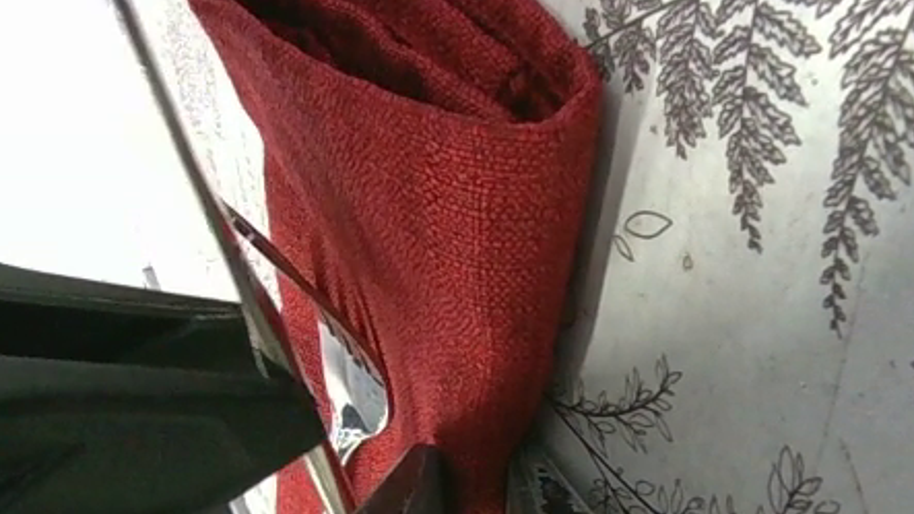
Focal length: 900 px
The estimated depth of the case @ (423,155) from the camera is 4.4 in.
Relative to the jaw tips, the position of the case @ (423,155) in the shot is higher.
